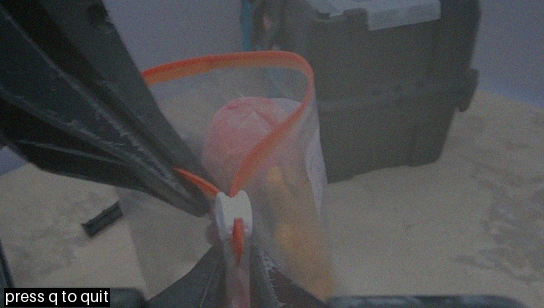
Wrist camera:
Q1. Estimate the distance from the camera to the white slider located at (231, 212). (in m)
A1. 0.132 meters

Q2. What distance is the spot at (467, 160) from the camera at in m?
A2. 0.503 meters

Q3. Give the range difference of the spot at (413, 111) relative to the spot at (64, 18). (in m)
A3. 0.316 meters

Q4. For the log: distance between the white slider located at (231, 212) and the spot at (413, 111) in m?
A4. 0.341 meters

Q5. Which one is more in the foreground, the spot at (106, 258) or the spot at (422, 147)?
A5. the spot at (106, 258)

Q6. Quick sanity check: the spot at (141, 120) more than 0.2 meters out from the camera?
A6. no

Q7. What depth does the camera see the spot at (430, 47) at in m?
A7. 0.396 meters

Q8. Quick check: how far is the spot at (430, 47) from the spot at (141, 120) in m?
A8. 0.351 meters

